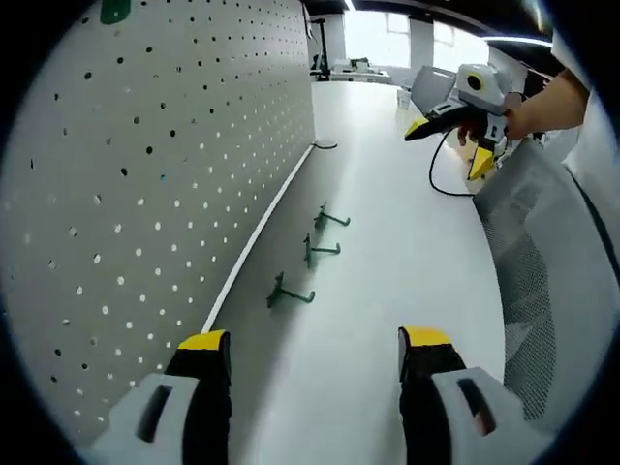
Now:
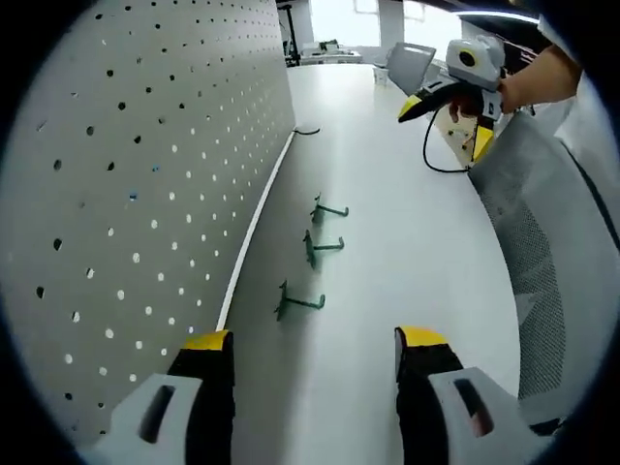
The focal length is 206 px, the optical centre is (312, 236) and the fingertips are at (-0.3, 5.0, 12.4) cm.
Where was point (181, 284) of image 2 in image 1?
[176, 281]
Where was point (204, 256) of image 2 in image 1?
[202, 259]
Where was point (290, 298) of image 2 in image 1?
[283, 289]
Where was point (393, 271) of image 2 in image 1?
[385, 278]
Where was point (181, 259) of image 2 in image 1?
[179, 259]
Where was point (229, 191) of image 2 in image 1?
[233, 203]
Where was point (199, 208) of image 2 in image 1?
[201, 216]
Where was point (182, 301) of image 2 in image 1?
[175, 296]
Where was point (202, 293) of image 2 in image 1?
[195, 292]
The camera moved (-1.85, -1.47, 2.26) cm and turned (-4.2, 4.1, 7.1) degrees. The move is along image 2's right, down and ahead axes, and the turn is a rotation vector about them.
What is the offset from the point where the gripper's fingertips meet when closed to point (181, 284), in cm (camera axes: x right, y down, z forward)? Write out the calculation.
Same point in image 1: (176, 281)
Lens distortion: too large to triangulate
Depth: about 13.4 cm
Right of the camera: about -10.3 cm
Down from the camera: about 3.7 cm
Offset = (right, down, depth) - fingertips = (-10.3, 3.7, 13.4) - (-0.3, 5.0, 12.4) = (-10.0, -1.3, 1.0) cm
If I closed now, would that point be between the fingertips? no
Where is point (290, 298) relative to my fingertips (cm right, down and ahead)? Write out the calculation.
Same point in image 1: (283, 289)
Lens distortion: small
Corrected for the turn = (283, 289) rotated by (4.2, -4.1, -7.1) degrees = (274, 278)
Parallax in y = 278 - 298 = -20 px
Pixels from centre = 278 - 236 = 42 px
Depth = (focal length * move down - pixels from centre * move ahead) / parallax = (206 * (-1.47) - 42 * 2.26) / (-20) = (-302.82 - 94.92) / (-20) = -397.74 / (-20) = 19.9 cm
Right of the camera: about -2.2 cm
Down from the camera: about 6.3 cm
Offset = (right, down, depth) - fingertips = (-2.2, 6.3, 19.9) - (-0.3, 5.0, 12.4) = (-1.9, 1.3, 7.5) cm
If I closed now, would that point be between the fingertips? no
